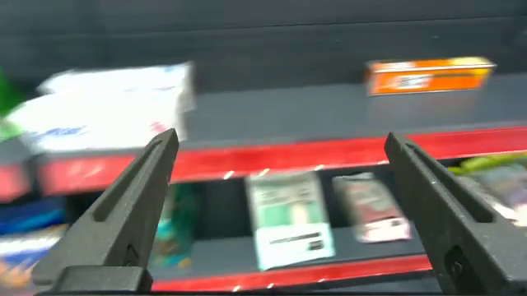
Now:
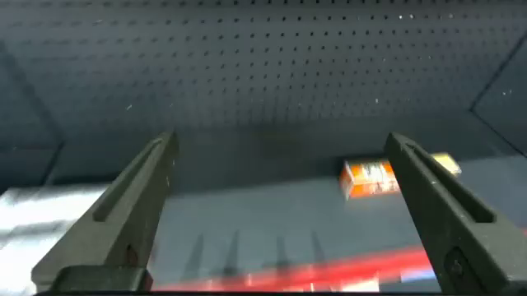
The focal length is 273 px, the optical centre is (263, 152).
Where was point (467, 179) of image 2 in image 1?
[502, 82]
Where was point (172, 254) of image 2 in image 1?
[208, 122]
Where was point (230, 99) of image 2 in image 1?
[262, 20]
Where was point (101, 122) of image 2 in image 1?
[147, 41]
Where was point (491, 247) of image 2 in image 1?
on the gripper
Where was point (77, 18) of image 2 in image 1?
out of view
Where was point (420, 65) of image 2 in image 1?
out of view
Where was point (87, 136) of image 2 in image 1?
[134, 57]
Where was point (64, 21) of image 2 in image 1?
out of view
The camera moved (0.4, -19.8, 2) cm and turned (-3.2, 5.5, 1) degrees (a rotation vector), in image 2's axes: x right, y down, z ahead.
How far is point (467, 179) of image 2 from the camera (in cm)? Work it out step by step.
Same point in image 1: (502, 82)
Lens distortion: small
Corrected for the turn = (502, 82) rotated by (3.2, -5.5, -1) degrees = (461, 68)
Shift in y = 68 - 179 = -111 px
Pixels from centre = 68 - 152 = -84 px
Depth = (focal length * move down - pixels from centre * move ahead) / shift = (273 * (-19.8) - (-84) * 2) / (-111) = (-5405.4 - (-168)) / (-111) = -5237.4 / (-111) = 47.2 cm
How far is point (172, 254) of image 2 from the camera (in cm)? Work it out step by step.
Same point in image 1: (208, 122)
Lens distortion: small
Corrected for the turn = (208, 122) rotated by (3.2, -5.5, -1) degrees = (179, 107)
Shift in y = 107 - 254 = -147 px
Pixels from centre = 107 - 152 = -45 px
Depth = (focal length * move down - pixels from centre * move ahead) / shift = (273 * (-19.8) - (-45) * 2) / (-147) = (-5405.4 - (-90)) / (-147) = -5315.4 / (-147) = 36.2 cm
